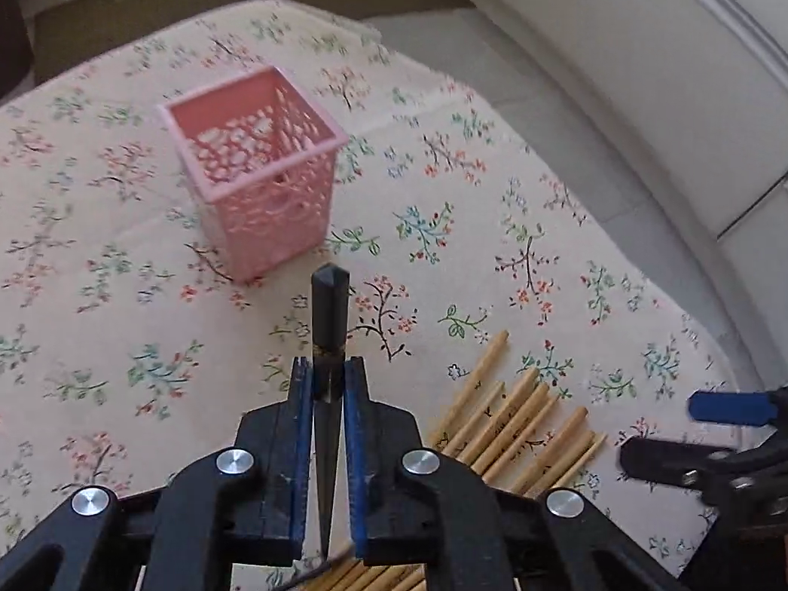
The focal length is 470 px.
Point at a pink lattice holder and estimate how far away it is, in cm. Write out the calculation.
Location: (258, 148)
Opposite edges: (238, 78), (300, 251)
Size in the image = √((300 − 238)² + (251 − 78)²) = 184 px
Physical size ≈ 11.1 cm
Depth = focal length × physical size ÷ size in the image = 470 × 11.1 ÷ 184 = 28.4 cm
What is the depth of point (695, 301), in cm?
63.9
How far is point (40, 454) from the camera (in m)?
0.225
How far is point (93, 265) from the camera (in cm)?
29.1
